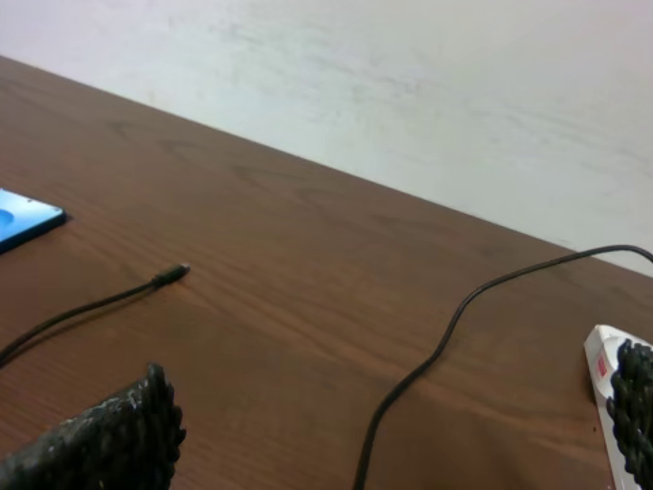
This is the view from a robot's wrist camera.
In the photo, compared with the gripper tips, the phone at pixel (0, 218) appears higher.
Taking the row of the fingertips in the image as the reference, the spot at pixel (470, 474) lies below it.
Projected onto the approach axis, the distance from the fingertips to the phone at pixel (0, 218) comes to 0.264 metres.
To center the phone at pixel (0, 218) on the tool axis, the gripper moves 0.318 metres left and 0.061 metres down.
